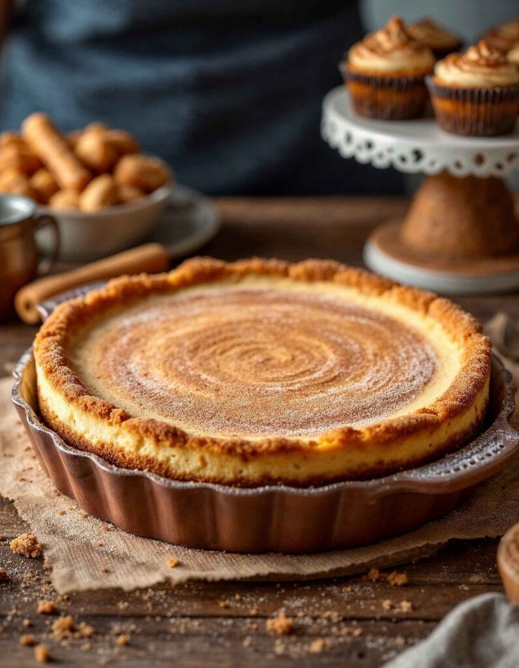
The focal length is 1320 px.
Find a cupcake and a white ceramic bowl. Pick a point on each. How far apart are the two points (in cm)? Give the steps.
Cupcake: pixel (388, 74), depth ≈ 97.4 cm
White ceramic bowl: pixel (105, 226), depth ≈ 100.8 cm
Difference across the image ≈ 23.9 cm
Depth difference = 100.8 - 97.4 = 3.4 cm
Distance = √(difference across the image² + depth difference²) = √(23.9² + 3.4²) = 24.1 cm
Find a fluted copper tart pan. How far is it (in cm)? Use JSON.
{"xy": [272, 501], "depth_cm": 68.9}
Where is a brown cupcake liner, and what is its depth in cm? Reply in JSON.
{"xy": [385, 94], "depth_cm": 97.2}
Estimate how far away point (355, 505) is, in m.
0.695
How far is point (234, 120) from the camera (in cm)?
125.2
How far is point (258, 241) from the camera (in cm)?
108.9
